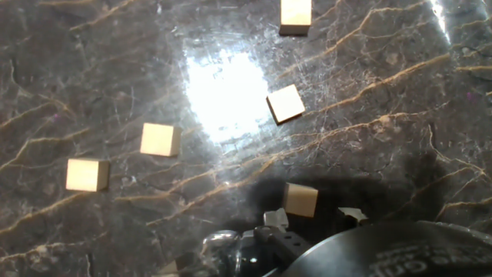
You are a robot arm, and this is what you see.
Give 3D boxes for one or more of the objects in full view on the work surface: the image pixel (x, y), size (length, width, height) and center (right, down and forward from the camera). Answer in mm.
- wooden cube: [82, 175], [22, 20, 20], [-103, 24, 235] mm
- wooden cube: [162, 140], [23, 19, 21], [-56, 1, 235] mm

